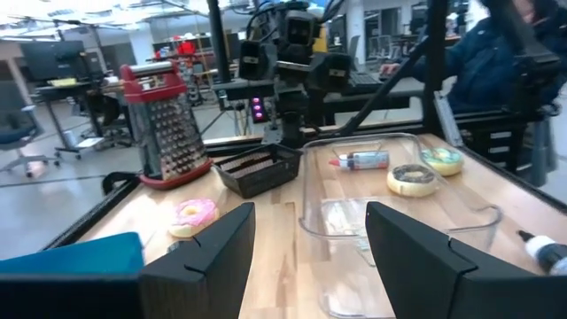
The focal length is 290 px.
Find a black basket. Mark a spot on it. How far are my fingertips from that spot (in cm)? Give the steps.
Where the fingertips would meet: pixel (312, 212), depth ≈ 11.0 cm
Black basket: pixel (251, 180), depth ≈ 51.7 cm
Ahead = object depth - fingertip depth = 51.7 - 11.0 = 40.7 cm
Right of the fingertips ≈ -7.3 cm
Down from the fingertips ≈ 1.4 cm
Total distance = √(ahead² + right² + down²) = √(40.7² + (-7.3)² + 1.4²) = 41.4 cm
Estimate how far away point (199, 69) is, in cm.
490.4
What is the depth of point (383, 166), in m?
0.573
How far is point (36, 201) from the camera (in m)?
2.823
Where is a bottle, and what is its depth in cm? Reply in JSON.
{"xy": [547, 252], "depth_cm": 28.7}
